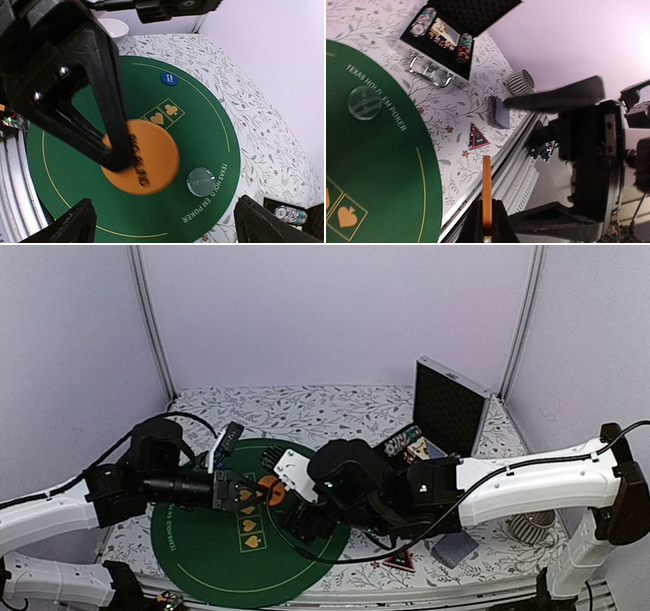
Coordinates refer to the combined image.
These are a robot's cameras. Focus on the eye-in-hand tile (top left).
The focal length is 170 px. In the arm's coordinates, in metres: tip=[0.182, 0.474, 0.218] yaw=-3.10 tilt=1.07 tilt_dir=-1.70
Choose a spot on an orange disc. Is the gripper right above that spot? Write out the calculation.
Orange disc: pixel (146, 162)
Where the gripper would land: (130, 218)
Gap right in the picture ≈ -0.013 m (measured in the arm's xy plane; from this camera angle, the point appears right of the landing spot)
Gap up in the picture ≈ 0.027 m
Picture right, in the arm's axes = (cos(yaw), sin(yaw)) = (cos(-3.10), sin(-3.10)) = (-0.999, -0.042)
Picture up, in the arm's axes = (-sin(yaw), cos(yaw)) = (0.042, -0.999)
Move = gap right × picture right + gap up × picture up = -0.013 × (-0.999, -0.042) + 0.027 × (0.042, -0.999) = (0.014, -0.026) m
New position = tip + move = (0.182, 0.474) + (0.014, -0.026) = (0.196, 0.448) m
Distance to move = √(0.014² + (-0.026)²) = 0.030 m
Lined up (within 0.02 m)? 0.030 ≥ 0.02, so no
